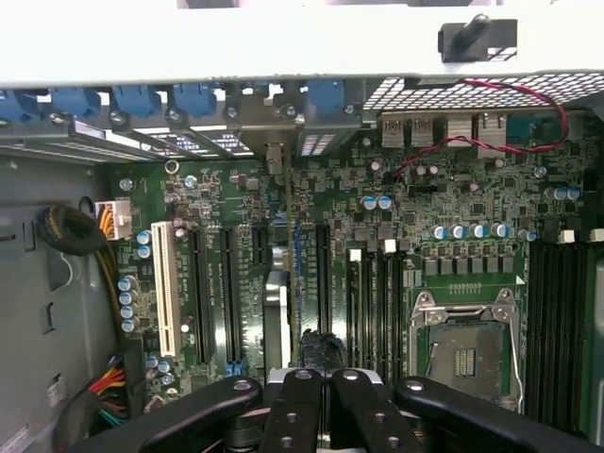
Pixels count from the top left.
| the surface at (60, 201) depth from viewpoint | 20 centimetres |
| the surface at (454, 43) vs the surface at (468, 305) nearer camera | the surface at (454, 43) |
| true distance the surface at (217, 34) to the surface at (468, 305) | 23 centimetres |
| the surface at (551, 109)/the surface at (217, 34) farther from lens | the surface at (551, 109) |
